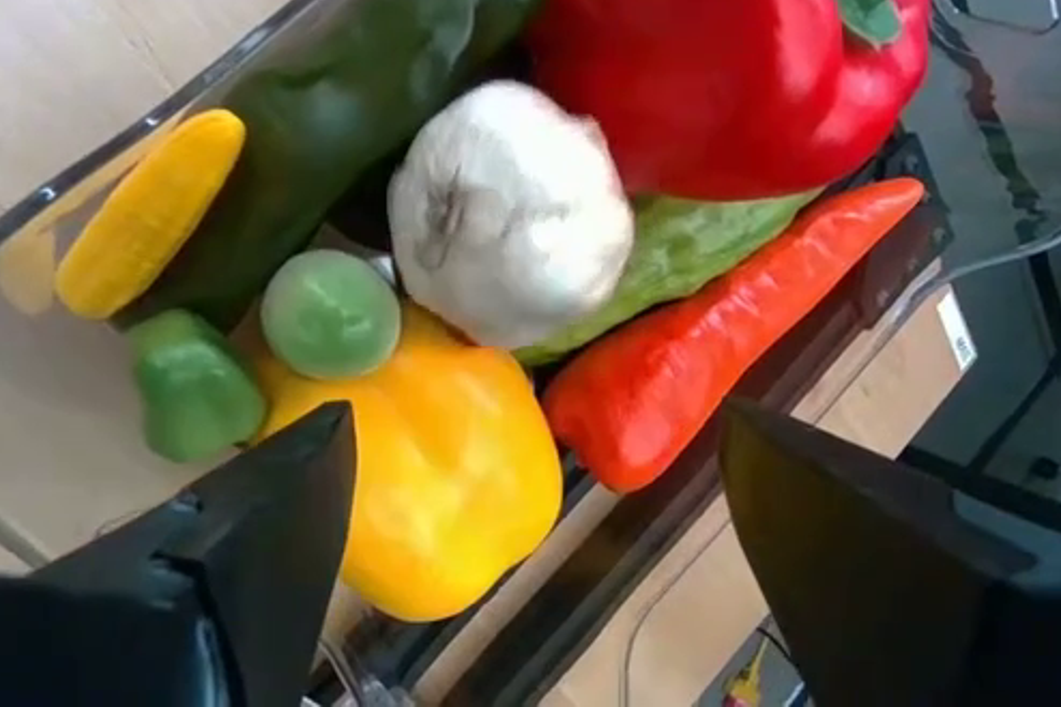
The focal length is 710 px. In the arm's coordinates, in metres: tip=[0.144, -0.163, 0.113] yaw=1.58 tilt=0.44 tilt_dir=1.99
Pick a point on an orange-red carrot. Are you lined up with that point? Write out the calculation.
Orange-red carrot: at (720, 342)
Spot straight below the gripper: (406, 360)
Error right in the picture: about 0.092 m
Error up in the picture: about -0.003 m
Picture right, in the arm's axes = (cos(yaw), sin(yaw)) = (cos(1.58), sin(1.58)) = (-0.009, 1.000)
Picture up, in the arm's axes = (-sin(yaw), cos(yaw)) = (-1.000, -0.009)
Move = error right * picture right + error up * picture up = 0.092 * (-0.009, 1.000) + (-0.003) * (-1.000, -0.009) = (0.002, 0.092) m
Goal = tip + move = (0.144, -0.163) + (0.002, 0.092) = (0.146, -0.071) m
Distance to move = sqrt(0.002^2 + 0.092^2) = 0.092 m
Lined up (within 0.02 m)? 0.092 >= 0.02, so no
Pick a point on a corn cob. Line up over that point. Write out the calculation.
Corn cob: at (155, 213)
Spot straight below the gripper: (406, 360)
Error right in the picture: about -0.051 m
Error up in the picture: about 0.034 m
Picture right, in the arm's axes = (cos(yaw), sin(yaw)) = (cos(1.58), sin(1.58)) = (-0.009, 1.000)
Picture up, in the arm's axes = (-sin(yaw), cos(yaw)) = (-1.000, -0.009)
Move = error right * picture right + error up * picture up = -0.051 * (-0.009, 1.000) + 0.034 * (-1.000, -0.009) = (-0.034, -0.051) m
Goal = tip + move = (0.144, -0.163) + (-0.034, -0.051) = (0.110, -0.214) m
Distance to move = sqrt((-0.034)^2 + (-0.051)^2) = 0.061 m
Lined up before moving (within 0.02 m)? 0.061 >= 0.02, so no
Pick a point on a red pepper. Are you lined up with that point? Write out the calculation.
Red pepper: at (720, 41)
Spot straight below the gripper: (406, 360)
Error right in the picture: about 0.039 m
Error up in the picture: about 0.064 m
Picture right, in the arm's axes = (cos(yaw), sin(yaw)) = (cos(1.58), sin(1.58)) = (-0.009, 1.000)
Picture up, in the arm's axes = (-sin(yaw), cos(yaw)) = (-1.000, -0.009)
Move = error right * picture right + error up * picture up = 0.039 * (-0.009, 1.000) + 0.064 * (-1.000, -0.009) = (-0.064, 0.038) m
Goal = tip + move = (0.144, -0.163) + (-0.064, 0.038) = (0.080, -0.125) m
Distance to move = sqrt((-0.064)^2 + 0.038^2) = 0.074 m
Lined up (within 0.02 m)? 0.074 >= 0.02, so no
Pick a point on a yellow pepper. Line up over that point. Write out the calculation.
Yellow pepper: at (419, 469)
Spot straight below the gripper: (406, 360)
Error right in the picture: about 0.001 m
Error up in the picture: about -0.024 m
Picture right, in the arm's axes = (cos(yaw), sin(yaw)) = (cos(1.58), sin(1.58)) = (-0.009, 1.000)
Picture up, in the arm's axes = (-sin(yaw), cos(yaw)) = (-1.000, -0.009)
Move = error right * picture right + error up * picture up = 0.001 * (-0.009, 1.000) + (-0.024) * (-1.000, -0.009) = (0.024, 0.001) m
Goal = tip + move = (0.144, -0.163) + (0.024, 0.001) = (0.168, -0.162) m
Distance to move = sqrt(0.024^2 + 0.001^2) = 0.024 m
Lined up before moving (within 0.02 m)? 0.024 >= 0.02, so no
